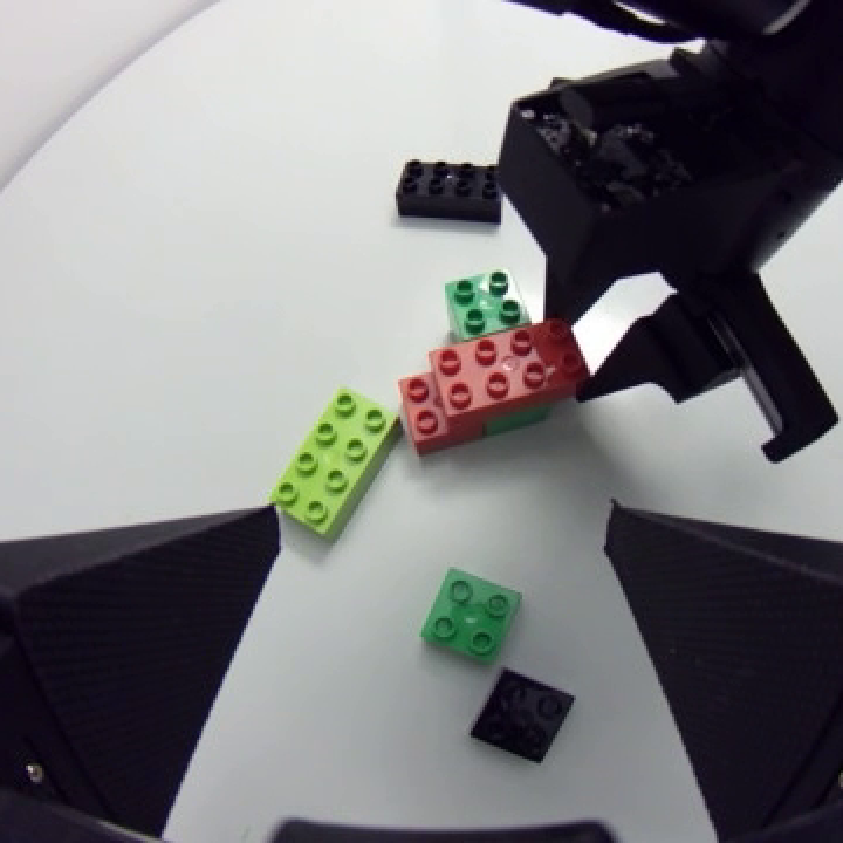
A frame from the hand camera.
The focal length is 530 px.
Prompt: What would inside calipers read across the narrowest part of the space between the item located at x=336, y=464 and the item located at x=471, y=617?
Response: 4.9 centimeters

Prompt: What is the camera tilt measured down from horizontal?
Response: 67°

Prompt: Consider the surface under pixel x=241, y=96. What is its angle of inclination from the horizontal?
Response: 0°

